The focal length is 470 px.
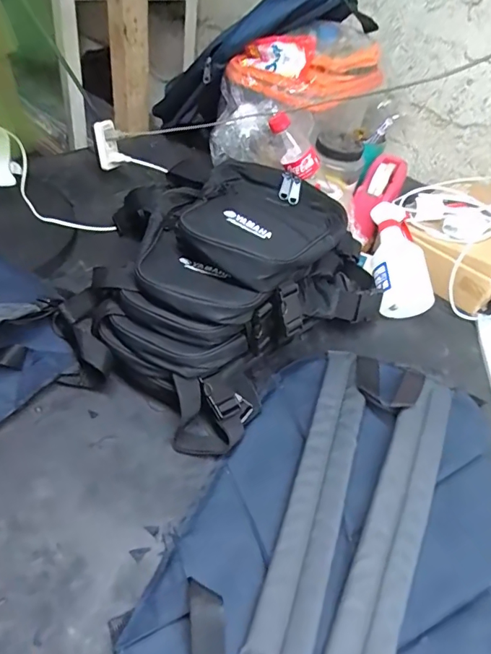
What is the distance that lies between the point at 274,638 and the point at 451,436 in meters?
0.291

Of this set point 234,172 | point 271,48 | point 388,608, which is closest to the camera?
point 388,608

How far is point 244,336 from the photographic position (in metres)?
0.536

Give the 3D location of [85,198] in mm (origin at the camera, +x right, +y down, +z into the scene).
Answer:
(-288, -232, 847)

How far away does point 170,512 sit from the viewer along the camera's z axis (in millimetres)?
461

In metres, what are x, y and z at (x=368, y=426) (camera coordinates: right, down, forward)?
(0.139, 0.113, 0.533)

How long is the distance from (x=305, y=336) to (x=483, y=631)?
0.381 m

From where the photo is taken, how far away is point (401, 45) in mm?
1044

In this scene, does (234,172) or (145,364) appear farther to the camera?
(234,172)

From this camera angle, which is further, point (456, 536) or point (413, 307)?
point (413, 307)

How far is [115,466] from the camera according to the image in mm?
493

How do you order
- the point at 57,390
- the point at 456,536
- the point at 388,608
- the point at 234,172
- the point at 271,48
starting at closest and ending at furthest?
1. the point at 388,608
2. the point at 456,536
3. the point at 57,390
4. the point at 234,172
5. the point at 271,48

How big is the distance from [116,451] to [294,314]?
0.249m

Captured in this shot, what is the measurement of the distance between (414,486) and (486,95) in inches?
34.57

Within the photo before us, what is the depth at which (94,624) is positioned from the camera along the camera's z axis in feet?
1.273

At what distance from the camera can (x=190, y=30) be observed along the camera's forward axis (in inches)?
55.35

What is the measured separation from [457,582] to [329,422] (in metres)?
0.190

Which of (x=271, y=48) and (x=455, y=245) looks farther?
(x=271, y=48)

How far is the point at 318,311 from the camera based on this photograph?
648 millimetres

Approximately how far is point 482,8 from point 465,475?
0.913m

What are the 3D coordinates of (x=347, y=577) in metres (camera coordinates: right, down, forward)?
(0.091, 0.224, 0.421)

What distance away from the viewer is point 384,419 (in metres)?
0.541

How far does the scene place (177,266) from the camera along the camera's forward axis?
539 mm
